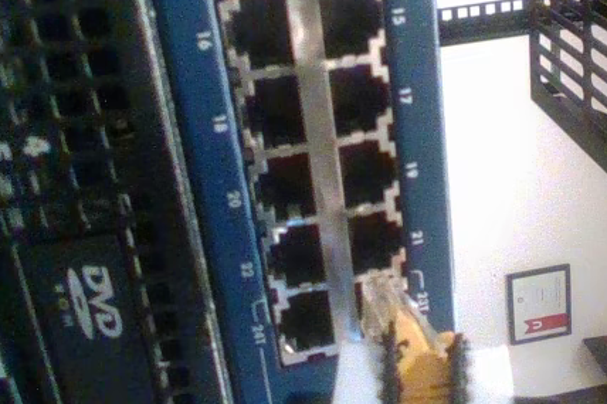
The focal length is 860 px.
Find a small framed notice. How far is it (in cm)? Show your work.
Position in the image: (538, 291)
Edge pixels: (509, 305), (571, 302)
Span in pixels = √((571 - 509)² + (305 - 302)²) = 62 px
Actual span ≈ 30.5 cm
Distance = focal length × actual span / span in pixels = 860 × 30.5 / 62 = 423.1 cm
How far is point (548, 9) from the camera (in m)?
0.55
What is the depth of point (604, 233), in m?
3.92
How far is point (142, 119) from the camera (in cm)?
12.6
